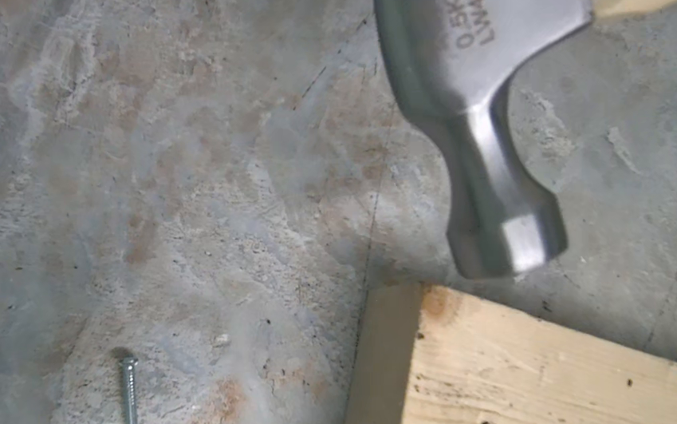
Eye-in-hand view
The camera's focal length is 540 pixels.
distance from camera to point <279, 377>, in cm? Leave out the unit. 19.1
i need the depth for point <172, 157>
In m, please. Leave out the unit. 0.191
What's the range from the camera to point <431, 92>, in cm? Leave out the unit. 13.5
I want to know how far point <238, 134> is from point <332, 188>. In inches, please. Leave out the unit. 1.6
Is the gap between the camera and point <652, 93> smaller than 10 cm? no
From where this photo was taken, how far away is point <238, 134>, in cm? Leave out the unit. 20.3
